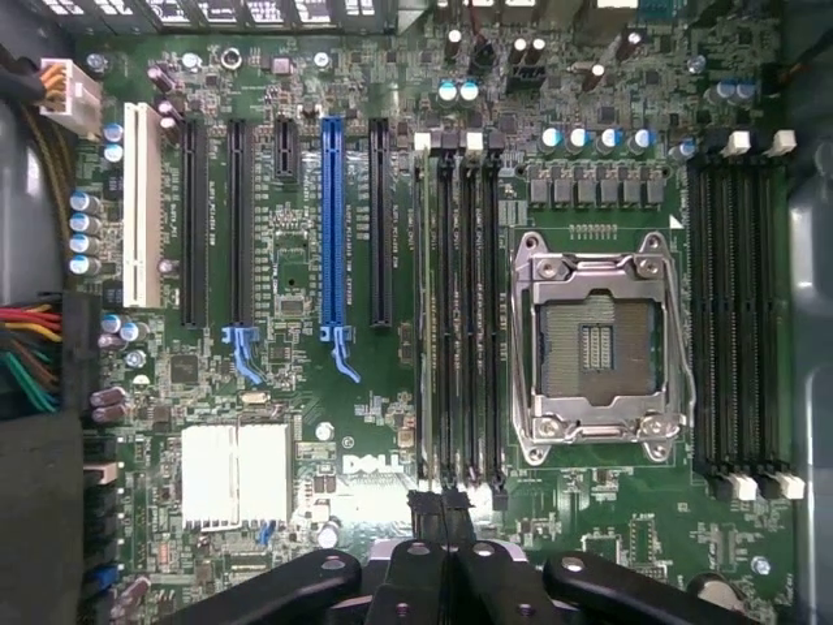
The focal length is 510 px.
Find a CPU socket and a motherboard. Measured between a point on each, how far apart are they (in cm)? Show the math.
CPU socket: at (600, 365), depth ~ 22.9 cm
Motherboard: at (466, 253), depth ~ 23.0 cm
Gap across the image ~ 7.8 cm
Depth gap = 23.0 - 22.9 = 0.1 cm
Straight-line distance = sqrt(gap across the image**2 + depth gap**2) = sqrt(7.8**2 + 0.1**2) = 7.8 cm
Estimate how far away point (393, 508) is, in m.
0.228
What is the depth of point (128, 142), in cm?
21.5
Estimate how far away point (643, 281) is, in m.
0.225
